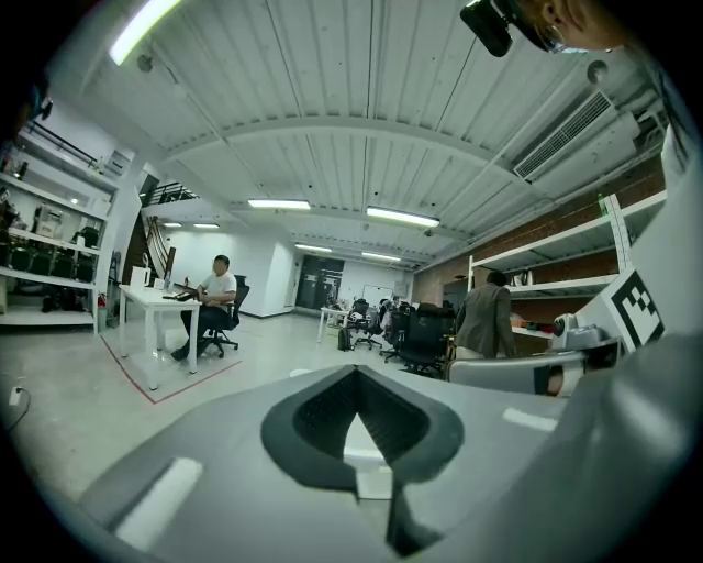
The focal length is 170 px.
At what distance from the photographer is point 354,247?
16.747 feet

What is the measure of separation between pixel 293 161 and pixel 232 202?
2511 millimetres

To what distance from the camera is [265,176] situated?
7.832 feet

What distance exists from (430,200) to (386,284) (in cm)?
302.8

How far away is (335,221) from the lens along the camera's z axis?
394.4 centimetres

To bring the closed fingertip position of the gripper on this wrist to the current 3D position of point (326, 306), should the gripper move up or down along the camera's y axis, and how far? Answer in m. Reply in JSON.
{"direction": "down", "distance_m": 0.468}

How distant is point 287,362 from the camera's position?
2160mm

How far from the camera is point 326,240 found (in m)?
5.197

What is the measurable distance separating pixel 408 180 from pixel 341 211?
158.0cm

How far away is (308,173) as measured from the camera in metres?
2.289

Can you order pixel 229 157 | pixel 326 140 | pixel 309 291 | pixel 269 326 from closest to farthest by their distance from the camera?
pixel 326 140 < pixel 229 157 < pixel 269 326 < pixel 309 291

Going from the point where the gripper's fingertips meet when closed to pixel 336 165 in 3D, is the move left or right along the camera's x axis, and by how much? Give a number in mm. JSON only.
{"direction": "left", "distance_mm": 263}

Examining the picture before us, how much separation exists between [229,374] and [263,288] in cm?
326.9

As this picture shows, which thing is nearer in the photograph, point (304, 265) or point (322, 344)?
point (322, 344)

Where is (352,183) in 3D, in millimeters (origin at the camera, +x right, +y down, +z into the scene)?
(-41, -1615, 2416)

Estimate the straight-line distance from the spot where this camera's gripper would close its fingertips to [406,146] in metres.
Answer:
2.266

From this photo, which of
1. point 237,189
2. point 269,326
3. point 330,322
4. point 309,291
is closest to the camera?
point 237,189

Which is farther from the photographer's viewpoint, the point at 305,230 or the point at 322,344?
the point at 305,230

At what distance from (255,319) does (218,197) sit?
3.233 meters

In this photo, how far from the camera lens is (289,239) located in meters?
5.220

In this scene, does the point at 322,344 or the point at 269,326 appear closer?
the point at 322,344

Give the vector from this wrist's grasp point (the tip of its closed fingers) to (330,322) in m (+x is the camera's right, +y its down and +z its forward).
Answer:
(-0.668, 0.994, 4.269)

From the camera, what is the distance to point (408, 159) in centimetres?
175.0

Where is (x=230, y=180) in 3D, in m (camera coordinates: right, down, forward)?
(-2.412, -2.001, 2.467)

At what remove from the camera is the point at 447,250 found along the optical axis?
4315 mm

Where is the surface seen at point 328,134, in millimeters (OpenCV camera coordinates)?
(-299, -1745, 1543)

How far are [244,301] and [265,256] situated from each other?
1.442 meters
